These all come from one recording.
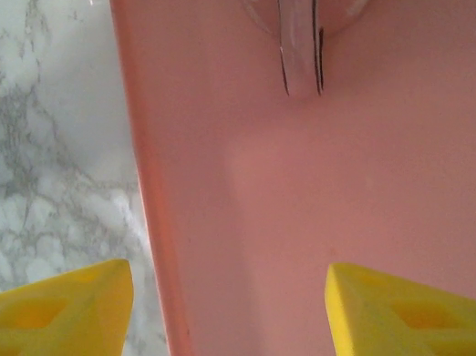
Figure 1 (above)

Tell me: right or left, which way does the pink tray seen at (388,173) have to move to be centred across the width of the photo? left
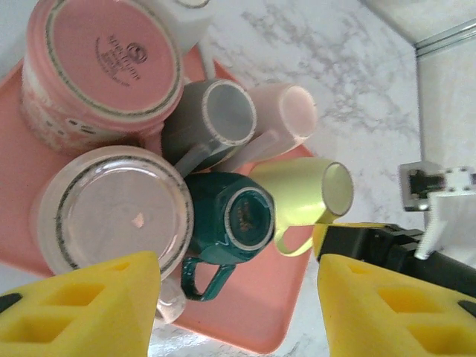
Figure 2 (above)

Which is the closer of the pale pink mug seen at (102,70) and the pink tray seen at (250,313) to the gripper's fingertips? the pale pink mug
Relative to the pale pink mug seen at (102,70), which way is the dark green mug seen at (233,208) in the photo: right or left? right
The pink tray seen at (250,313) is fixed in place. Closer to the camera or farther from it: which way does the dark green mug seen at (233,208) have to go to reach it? farther
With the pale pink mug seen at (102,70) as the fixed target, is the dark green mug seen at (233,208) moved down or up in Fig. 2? up
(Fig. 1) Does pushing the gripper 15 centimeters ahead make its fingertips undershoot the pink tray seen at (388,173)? no
